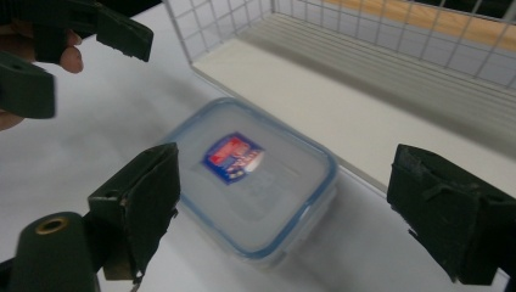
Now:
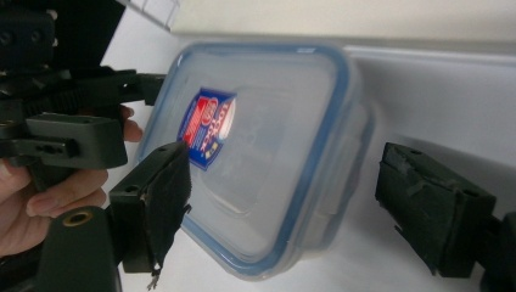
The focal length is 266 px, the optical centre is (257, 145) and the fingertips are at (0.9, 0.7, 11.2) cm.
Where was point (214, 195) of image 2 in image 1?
[230, 204]
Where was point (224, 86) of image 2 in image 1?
[256, 141]
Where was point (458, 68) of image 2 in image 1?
[371, 195]
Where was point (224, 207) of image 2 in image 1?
[235, 214]
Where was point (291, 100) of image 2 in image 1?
[301, 170]
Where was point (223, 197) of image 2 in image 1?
[236, 207]
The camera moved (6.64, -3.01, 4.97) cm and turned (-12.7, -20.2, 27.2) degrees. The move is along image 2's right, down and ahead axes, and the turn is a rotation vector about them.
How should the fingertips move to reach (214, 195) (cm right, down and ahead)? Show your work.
Same point in image 1: (230, 204)
Lens distortion: small
With the camera's turn undone = (230, 204) rotated by (12.7, 20.2, -27.2) degrees = (339, 130)
Disparity in x = 339 − 214 = 125 px
Pixels from centre = 339 − 257 = 82 px
Depth = (focal length × move right − pixels from centre × move ahead) / disparity = (266 × 6.64 − 82 × 4.97) / 125 = (1766.24 − 407.54) / 125 = 1358.7 / 125 = 10.9 cm
Right of the camera = (x − centre x) × depth / focal length = (214 − 257) × 10.9 / 266 = -1.8 cm
Down from the camera = (y − centre y) × depth / focal length = (195 − 145) × 10.9 / 266 = 2.0 cm
Offset = (right, down, depth) − fingertips = (-1.8, 2.0, 10.9) − (0.9, 0.7, 11.2) = (-2.7, 1.3, -0.3) cm
Between the fingers? maybe
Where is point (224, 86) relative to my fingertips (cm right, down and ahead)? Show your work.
Same point in image 1: (256, 141)
Lens distortion: small
With the camera's turn undone = (256, 141) rotated by (12.7, 20.2, -27.2) degrees = (335, 58)
Disparity in x = 335 − 224 = 111 px
Pixels from centre = 335 − 257 = 78 px
Depth = (focal length × move right − pixels from centre × move ahead) / disparity = (266 × 6.64 − 78 × 4.97) / 111 = (1766.24 − 387.66) / 111 = 1378.58 / 111 = 12.4 cm
Right of the camera = (x − centre x) × depth / focal length = (224 − 257) × 12.4 / 266 = -1.5 cm
Down from the camera = (y − centre y) × depth / focal length = (86 − 145) × 12.4 / 266 = -2.8 cm
Offset = (right, down, depth) − fingertips = (-1.5, -2.8, 12.4) − (0.9, 0.7, 11.2) = (-2.4, -3.5, 1.2) cm
Between the fingers? no
